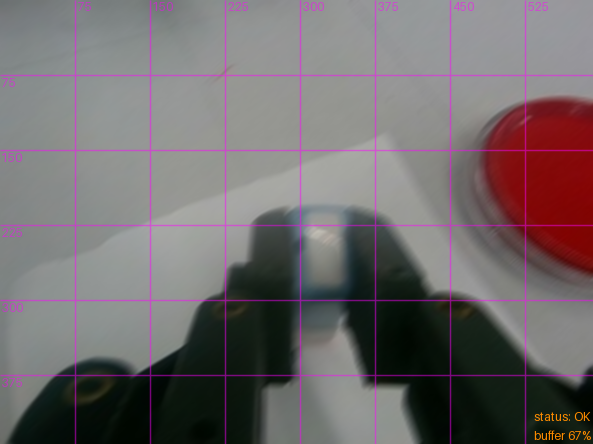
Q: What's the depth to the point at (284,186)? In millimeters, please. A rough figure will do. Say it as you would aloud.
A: one hundred fifty-six millimetres
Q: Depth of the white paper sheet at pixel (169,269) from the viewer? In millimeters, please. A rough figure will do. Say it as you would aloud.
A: one hundred thirty-seven millimetres
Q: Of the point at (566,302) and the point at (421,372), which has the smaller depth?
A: the point at (421,372)
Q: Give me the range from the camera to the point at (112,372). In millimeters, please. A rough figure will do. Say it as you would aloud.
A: fifty-nine millimetres
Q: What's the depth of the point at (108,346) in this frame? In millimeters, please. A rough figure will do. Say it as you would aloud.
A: one hundred twenty-three millimetres
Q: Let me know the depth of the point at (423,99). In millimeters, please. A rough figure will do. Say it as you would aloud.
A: one hundred eighty-two millimetres
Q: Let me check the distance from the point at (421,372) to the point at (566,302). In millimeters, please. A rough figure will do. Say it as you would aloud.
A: ninety-six millimetres
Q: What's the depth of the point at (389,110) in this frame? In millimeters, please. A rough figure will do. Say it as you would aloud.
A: one hundred seventy-eight millimetres
